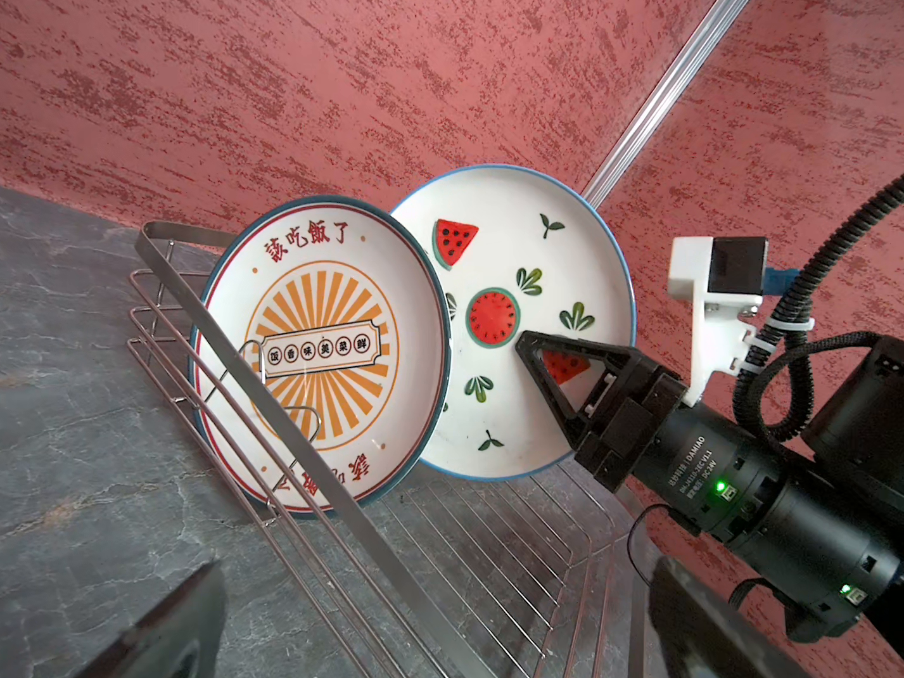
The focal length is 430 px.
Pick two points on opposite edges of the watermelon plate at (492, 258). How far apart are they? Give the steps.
Actual size: about 19.5 cm
Opposite edges: (503, 165), (539, 468)
Apparent size = sqrt((539 - 503)^2 + (468 - 165)^2) = 305 px
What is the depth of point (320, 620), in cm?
27.5
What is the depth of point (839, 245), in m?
0.208
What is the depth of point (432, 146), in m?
0.645
